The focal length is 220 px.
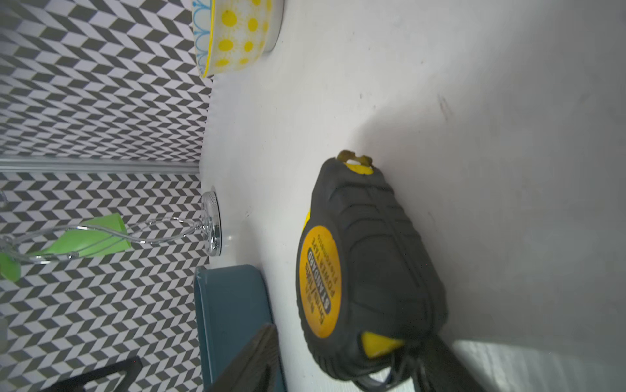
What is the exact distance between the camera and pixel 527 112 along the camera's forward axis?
0.205 feet

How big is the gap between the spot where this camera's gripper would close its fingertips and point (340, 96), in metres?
0.113

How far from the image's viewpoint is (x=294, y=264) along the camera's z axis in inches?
7.40

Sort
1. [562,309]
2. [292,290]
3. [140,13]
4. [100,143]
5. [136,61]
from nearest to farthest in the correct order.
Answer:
[562,309] → [292,290] → [140,13] → [136,61] → [100,143]

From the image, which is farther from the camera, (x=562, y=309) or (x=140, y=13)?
(x=140, y=13)

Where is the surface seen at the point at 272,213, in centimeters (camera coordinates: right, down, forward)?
(-5.5, 0.9, 22.1)

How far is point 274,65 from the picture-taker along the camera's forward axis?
7.68 inches

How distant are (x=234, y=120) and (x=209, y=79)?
203mm

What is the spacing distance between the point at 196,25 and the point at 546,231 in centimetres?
27.9

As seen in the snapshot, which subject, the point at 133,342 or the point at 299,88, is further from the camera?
the point at 133,342

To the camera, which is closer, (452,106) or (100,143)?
(452,106)

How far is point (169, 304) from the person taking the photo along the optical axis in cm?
62.3

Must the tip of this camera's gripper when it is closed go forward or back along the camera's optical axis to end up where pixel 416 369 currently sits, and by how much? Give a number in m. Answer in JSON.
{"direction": "back", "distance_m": 0.018}

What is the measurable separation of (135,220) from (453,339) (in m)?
0.807

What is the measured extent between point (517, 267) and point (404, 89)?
7.3 centimetres

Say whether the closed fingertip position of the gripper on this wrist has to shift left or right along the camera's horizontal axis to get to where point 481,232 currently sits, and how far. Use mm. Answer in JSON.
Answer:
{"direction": "right", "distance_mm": 52}

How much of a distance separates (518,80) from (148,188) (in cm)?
83.8

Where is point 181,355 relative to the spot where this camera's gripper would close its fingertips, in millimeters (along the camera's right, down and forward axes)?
(-411, 348, 518)

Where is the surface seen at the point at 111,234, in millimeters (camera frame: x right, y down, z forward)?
(-420, 55, 424)

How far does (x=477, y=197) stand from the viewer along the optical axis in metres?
0.074

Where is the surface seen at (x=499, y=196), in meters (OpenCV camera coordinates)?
(0.055, -0.002, 0.069)

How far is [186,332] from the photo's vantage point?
2.071 feet

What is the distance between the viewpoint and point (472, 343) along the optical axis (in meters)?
0.079

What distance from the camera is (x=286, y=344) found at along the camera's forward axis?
216mm

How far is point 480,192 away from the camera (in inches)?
2.89

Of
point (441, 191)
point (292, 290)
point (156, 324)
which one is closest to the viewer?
point (441, 191)

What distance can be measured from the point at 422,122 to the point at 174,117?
23.88 inches
